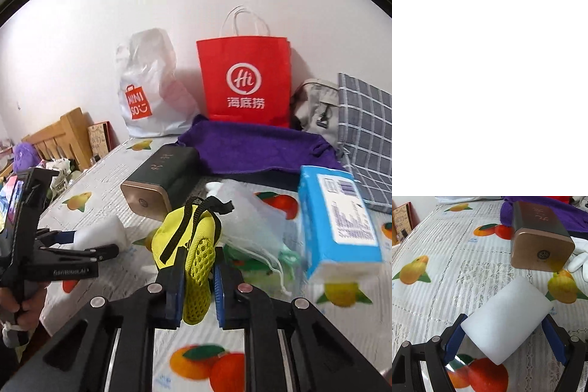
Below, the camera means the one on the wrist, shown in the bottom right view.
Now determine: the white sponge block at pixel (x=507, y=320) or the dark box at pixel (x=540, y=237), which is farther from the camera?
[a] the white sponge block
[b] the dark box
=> [b]
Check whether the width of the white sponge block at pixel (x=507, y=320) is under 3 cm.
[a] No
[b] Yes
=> [a]
